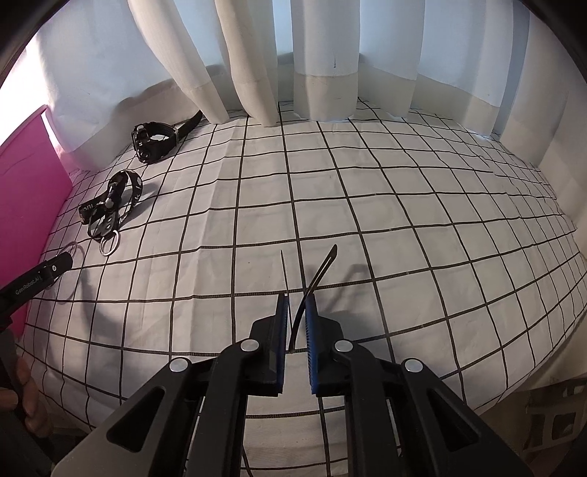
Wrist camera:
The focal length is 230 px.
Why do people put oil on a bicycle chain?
Oil cuts down friction and helps keep the chain from wearing out and rusting.
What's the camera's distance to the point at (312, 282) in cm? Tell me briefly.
That's 14.7 cm.
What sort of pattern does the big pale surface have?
It has a grid of thin dark lines that form squares.
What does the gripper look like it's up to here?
It seems to be picking up or placing a thin, dark item on the gridded surface.
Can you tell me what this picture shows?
A dark two-fingered gripper is over a pale surface with a grid of lines, with a thin dark item near its tips, some black objects off to the left, and white curtain-like fabric at the back.
